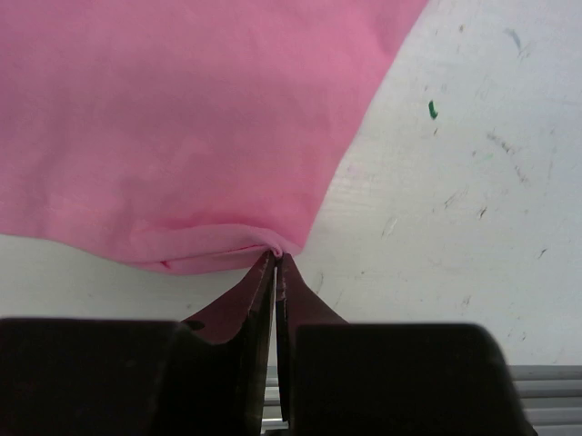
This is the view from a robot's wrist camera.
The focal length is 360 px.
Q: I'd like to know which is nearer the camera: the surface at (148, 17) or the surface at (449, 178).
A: surface at (148, 17)
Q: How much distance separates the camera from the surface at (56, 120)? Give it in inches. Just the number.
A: 5.6
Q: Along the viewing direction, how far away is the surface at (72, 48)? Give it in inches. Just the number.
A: 5.3
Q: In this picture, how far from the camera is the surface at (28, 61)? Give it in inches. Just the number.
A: 5.3
